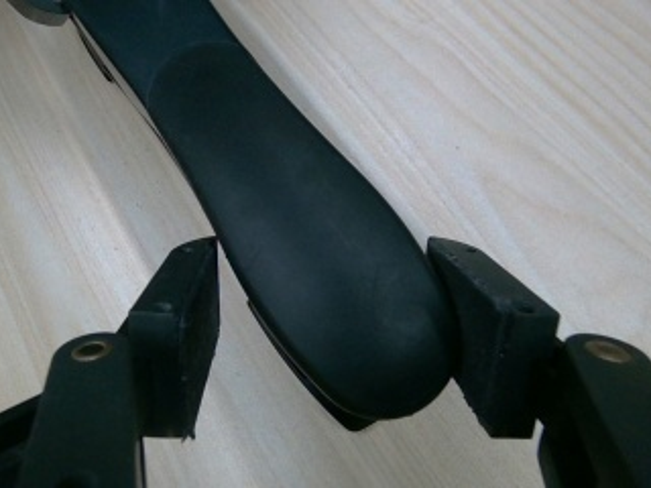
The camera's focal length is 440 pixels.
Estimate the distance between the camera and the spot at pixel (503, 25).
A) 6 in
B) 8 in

B

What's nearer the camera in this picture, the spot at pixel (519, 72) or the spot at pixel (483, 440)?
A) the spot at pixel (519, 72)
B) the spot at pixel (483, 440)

B

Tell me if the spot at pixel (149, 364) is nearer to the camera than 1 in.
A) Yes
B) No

B

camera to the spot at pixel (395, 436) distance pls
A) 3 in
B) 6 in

B

